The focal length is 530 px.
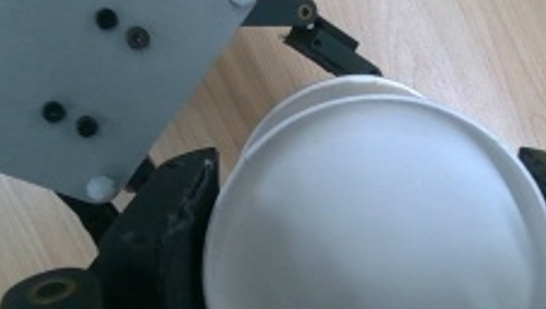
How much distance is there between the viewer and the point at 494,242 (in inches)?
3.04

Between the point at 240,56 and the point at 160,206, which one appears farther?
the point at 240,56

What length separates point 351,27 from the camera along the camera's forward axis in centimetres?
30.1

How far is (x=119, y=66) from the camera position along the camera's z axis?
0.361 feet

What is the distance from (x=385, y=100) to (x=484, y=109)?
9.57 inches

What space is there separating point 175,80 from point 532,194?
0.07m

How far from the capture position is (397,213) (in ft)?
0.26

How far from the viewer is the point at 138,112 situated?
0.376ft

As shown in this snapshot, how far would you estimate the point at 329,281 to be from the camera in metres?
0.08

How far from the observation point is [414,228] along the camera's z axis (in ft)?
0.26

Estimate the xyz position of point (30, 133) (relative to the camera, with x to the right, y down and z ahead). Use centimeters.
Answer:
(-4.7, -0.4, 10.8)

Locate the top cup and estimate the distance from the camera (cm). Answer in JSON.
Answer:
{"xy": [378, 264], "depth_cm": 7.9}

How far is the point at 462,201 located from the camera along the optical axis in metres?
0.08

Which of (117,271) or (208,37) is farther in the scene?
(208,37)

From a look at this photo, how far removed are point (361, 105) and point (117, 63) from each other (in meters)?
0.06

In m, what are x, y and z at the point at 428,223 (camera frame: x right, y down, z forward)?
(0.024, 0.010, 0.078)

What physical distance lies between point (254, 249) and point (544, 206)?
4.4 centimetres

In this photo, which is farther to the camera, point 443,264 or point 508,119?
point 508,119
